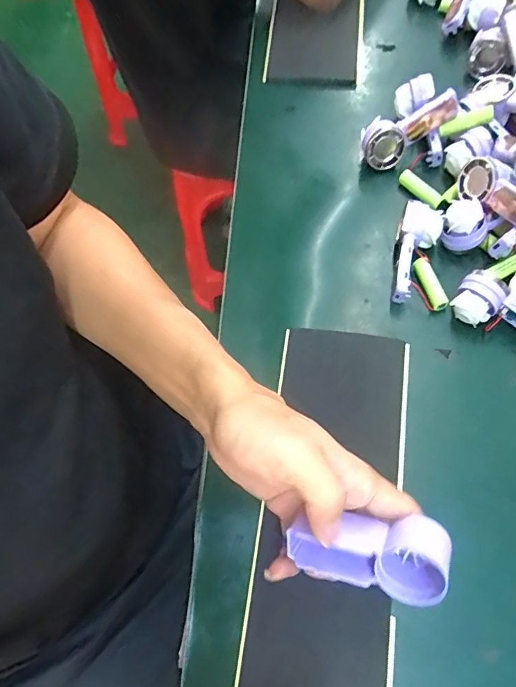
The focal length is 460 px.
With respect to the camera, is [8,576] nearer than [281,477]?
No

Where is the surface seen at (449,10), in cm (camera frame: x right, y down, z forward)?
(24.0, -40.1, 61.0)

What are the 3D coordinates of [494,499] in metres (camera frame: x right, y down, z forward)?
(0.191, 0.127, 0.340)

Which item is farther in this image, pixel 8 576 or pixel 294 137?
pixel 294 137

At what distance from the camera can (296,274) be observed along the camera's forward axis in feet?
1.483

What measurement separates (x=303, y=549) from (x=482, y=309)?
264 mm

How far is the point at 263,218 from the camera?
48.5cm

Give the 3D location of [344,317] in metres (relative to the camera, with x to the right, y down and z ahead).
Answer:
(0.081, -0.020, 0.420)

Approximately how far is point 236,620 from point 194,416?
0.509ft

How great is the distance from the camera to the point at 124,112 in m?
1.577

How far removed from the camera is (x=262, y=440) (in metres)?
0.233

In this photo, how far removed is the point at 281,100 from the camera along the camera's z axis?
0.571m

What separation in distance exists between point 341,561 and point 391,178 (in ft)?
1.309

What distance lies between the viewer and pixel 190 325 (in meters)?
0.321

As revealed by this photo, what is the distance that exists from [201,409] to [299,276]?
20.7 cm

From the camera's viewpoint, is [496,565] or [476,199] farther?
[476,199]

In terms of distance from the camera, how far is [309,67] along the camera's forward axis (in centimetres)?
58.7

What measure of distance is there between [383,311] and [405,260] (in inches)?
1.94

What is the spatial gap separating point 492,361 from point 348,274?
0.156 metres

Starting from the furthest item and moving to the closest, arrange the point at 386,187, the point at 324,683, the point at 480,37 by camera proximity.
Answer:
the point at 480,37 → the point at 386,187 → the point at 324,683

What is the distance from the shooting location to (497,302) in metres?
0.379

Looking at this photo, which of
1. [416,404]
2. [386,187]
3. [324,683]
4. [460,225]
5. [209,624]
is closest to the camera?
[324,683]

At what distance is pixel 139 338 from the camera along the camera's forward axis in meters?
0.328
